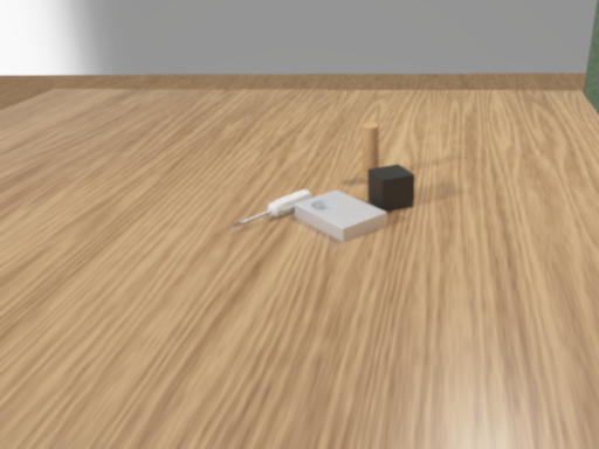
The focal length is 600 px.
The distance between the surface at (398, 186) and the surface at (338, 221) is 3.4 inches.
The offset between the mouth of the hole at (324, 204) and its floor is 0.4 inches.
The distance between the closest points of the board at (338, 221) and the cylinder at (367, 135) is 2.8 inches.
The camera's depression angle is 25 deg.
